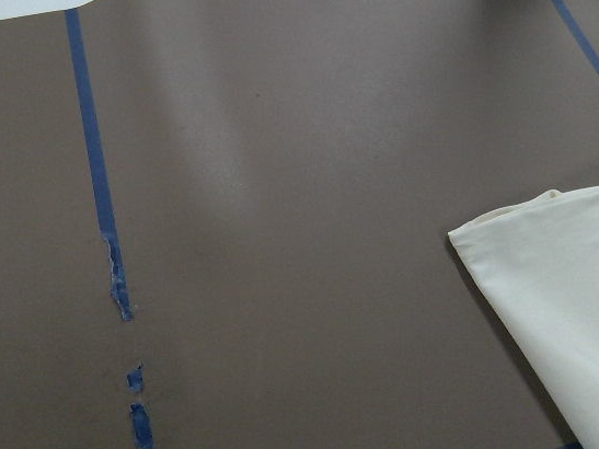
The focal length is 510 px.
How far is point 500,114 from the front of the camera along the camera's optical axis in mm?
389

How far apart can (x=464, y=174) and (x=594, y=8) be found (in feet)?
0.73

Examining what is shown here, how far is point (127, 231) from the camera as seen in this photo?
0.33 meters

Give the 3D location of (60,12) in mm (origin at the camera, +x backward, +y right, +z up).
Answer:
(-396, -188, 167)

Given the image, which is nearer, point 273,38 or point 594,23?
point 273,38

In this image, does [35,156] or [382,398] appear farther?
[35,156]

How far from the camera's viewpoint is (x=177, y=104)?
1.213ft

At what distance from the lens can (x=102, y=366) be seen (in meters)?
0.29

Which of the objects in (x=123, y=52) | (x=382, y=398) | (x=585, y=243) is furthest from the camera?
(x=123, y=52)

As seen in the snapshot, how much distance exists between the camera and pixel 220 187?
0.34 meters

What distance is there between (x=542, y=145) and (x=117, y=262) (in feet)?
1.02

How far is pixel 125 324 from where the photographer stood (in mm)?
304

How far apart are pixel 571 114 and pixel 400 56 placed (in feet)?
0.45

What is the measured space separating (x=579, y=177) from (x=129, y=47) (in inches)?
13.71

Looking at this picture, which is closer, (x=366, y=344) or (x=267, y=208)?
(x=366, y=344)

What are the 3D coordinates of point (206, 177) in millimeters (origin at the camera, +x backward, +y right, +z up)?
(-347, -64, 32)

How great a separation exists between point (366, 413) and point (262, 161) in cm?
17.7

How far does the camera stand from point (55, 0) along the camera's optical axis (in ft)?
1.75

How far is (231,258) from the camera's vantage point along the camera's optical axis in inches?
12.82

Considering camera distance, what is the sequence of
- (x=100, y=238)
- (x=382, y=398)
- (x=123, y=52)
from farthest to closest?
(x=123, y=52)
(x=100, y=238)
(x=382, y=398)

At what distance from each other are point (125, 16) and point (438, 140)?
261mm

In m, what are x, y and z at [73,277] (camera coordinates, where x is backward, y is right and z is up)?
(-0.312, -0.139, -0.033)

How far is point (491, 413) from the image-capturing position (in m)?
0.30
